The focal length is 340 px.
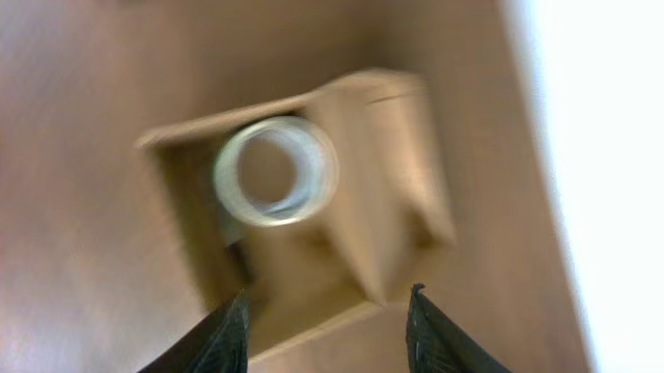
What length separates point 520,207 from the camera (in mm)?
443

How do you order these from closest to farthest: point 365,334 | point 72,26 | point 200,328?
point 200,328 → point 72,26 → point 365,334

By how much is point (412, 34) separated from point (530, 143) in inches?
8.44

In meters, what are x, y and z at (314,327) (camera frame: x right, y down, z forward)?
(-0.013, 0.130, 0.305)

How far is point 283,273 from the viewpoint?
1.188 ft

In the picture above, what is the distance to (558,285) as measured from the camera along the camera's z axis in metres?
0.47

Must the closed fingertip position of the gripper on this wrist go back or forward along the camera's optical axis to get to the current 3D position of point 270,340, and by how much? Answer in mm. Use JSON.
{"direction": "forward", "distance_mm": 200}

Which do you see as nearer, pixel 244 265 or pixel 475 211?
pixel 244 265

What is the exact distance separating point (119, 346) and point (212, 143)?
21.7 cm

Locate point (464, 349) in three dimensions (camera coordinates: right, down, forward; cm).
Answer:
(2.6, 3.1, 6.4)

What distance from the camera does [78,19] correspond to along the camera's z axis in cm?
29.6

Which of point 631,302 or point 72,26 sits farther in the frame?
point 631,302

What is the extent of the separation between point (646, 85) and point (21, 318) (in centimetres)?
65.9

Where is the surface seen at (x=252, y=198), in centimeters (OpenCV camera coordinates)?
(-7.8, 1.3, 34.4)

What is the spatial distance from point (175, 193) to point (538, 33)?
478 mm

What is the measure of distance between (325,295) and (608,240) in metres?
0.39

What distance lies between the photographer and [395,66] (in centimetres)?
38.1

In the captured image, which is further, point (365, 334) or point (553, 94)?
point (553, 94)

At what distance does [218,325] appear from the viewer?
7.2cm

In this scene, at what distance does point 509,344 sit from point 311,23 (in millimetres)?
480

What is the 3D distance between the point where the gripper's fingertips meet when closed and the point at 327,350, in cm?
32.6

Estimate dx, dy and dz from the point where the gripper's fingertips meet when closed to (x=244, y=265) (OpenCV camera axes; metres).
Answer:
(-0.088, 0.049, 0.255)

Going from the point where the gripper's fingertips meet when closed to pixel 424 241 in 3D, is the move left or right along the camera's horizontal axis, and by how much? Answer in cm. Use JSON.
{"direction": "right", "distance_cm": 11.6}

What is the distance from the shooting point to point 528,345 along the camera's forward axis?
464mm

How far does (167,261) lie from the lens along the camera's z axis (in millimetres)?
330

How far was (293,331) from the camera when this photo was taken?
30.5 centimetres

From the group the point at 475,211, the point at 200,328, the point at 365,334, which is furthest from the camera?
the point at 475,211
